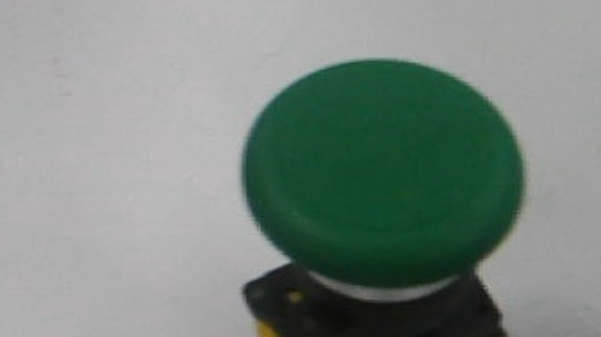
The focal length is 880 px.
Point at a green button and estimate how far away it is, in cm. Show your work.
Location: (384, 166)
Edge pixels: (243, 172), (521, 172)
Apparent size = 521 - 243 = 278 px
Actual size: about 3.5 cm
Depth = focal length * actual size / apparent size = 880 * 3.5 / 278 = 11.1 cm
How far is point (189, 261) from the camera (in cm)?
19.7
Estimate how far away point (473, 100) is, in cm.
11.9
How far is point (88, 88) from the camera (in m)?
0.233
